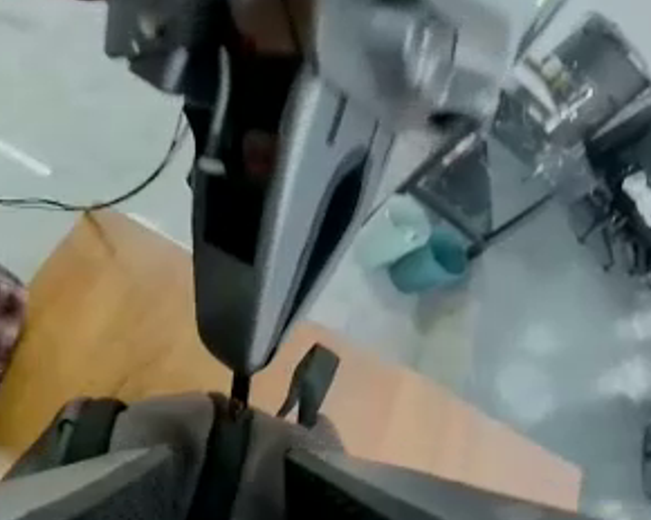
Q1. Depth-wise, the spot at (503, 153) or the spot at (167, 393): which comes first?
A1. The spot at (167, 393).

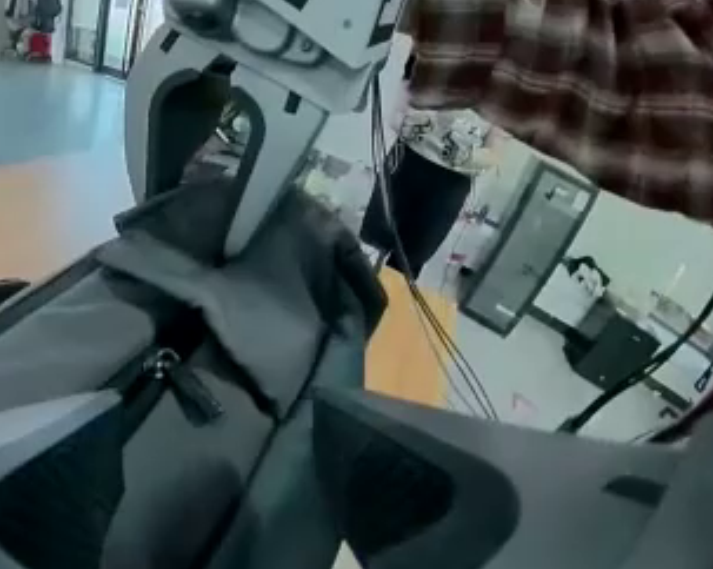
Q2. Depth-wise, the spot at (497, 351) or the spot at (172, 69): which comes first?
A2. The spot at (172, 69).

